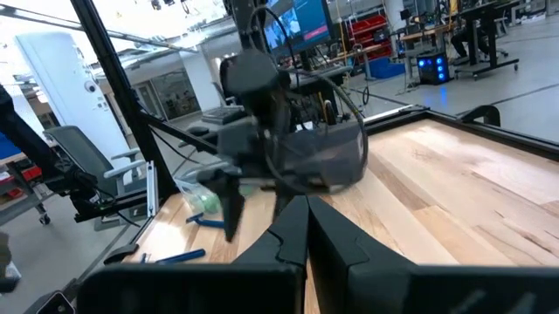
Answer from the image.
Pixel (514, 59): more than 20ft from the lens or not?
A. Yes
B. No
B
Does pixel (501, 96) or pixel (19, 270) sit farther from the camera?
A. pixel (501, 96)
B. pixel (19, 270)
A
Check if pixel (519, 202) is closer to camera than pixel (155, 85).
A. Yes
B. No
A
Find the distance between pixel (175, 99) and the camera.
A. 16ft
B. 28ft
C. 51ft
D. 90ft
A
